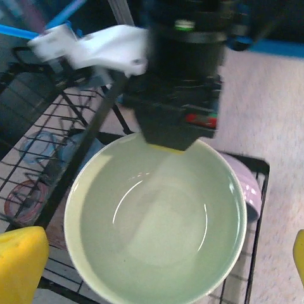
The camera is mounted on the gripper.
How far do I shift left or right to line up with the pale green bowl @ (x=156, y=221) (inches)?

Left: 0.5 inches.

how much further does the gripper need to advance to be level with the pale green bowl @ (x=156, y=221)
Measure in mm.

~126 millimetres.

